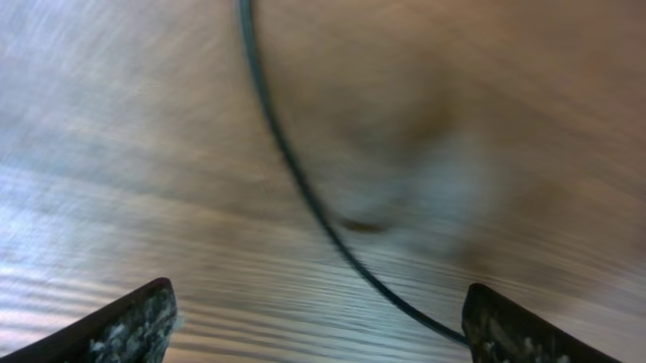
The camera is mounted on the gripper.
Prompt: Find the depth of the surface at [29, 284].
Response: Around 10.4 centimeters.

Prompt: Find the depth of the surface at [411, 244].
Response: Around 13.9 centimeters.

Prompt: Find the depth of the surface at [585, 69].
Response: Around 13.3 centimeters.

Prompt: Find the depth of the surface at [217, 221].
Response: Around 11.3 centimeters.

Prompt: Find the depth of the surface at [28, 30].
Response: Around 8.3 centimeters.

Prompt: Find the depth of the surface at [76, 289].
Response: Around 10.8 centimeters.

